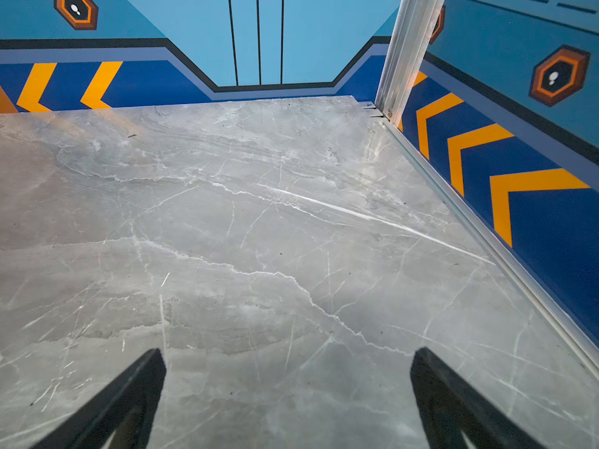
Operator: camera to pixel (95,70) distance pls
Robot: 13.3 inches.
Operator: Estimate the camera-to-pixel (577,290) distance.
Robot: 10.0 inches.
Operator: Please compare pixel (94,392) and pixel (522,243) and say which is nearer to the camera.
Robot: Pixel (94,392).
